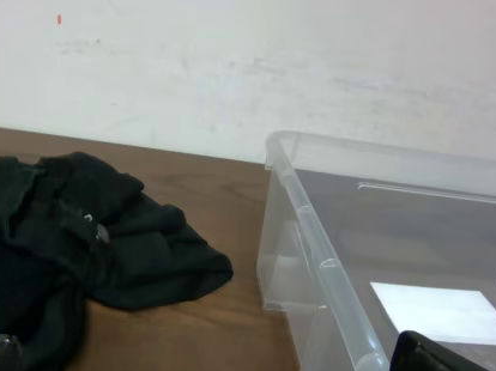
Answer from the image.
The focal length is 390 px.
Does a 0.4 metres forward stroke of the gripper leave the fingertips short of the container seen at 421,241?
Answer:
no
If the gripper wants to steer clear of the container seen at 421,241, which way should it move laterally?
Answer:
left
